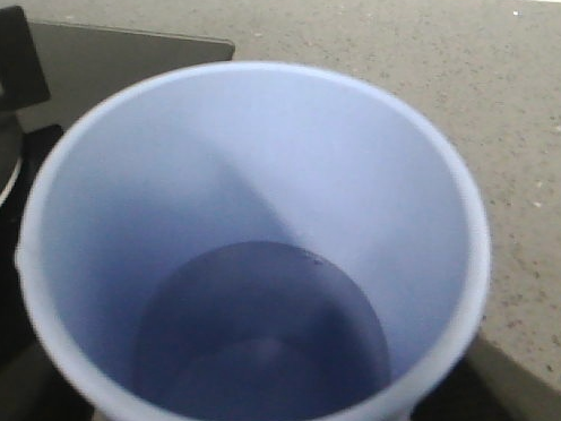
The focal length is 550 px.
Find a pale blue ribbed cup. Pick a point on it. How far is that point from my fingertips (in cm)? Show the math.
Where the fingertips would meet: at (258, 345), depth ≈ 11.7 cm
Pale blue ribbed cup: at (201, 159), depth ≈ 15.2 cm
Forward = object depth − fingertip depth = 15.2 − 11.7 = 3.5 cm
Right of the fingertips ≈ -1.5 cm
Down from the fingertips ≈ -4.2 cm
Distance = √(forward² + right² + down²) = √(3.5² + (-1.5)² + (-4.2)²) = 5.7 cm
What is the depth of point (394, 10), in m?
0.384
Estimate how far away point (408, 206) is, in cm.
11.8
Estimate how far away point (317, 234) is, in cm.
15.2
